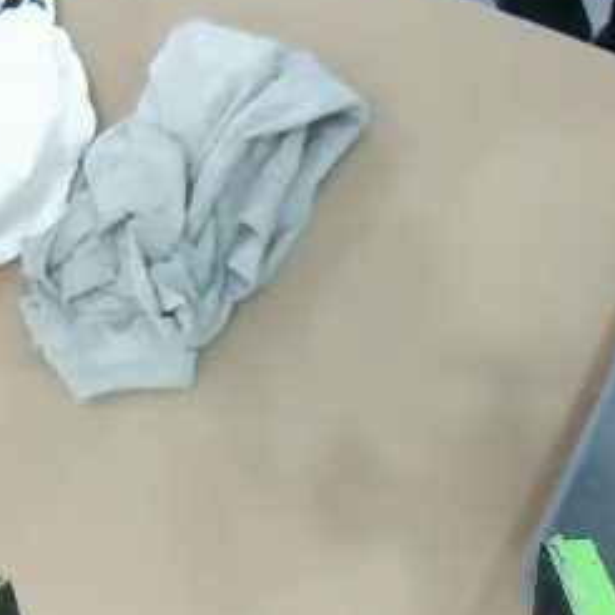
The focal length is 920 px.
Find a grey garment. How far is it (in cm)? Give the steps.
Position in the image: (194, 197)
Endpoints: (62, 374), (296, 50)
Apparent span = √((296 - 62)² + (374 - 50)²) = 400 px
Real span ≈ 26.4 cm
Depth = focal length · real span / apparent span = 920 · 26.4 / 400 = 60.7 cm
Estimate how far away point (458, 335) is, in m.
0.571
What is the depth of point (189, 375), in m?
0.589
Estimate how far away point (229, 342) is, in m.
0.595
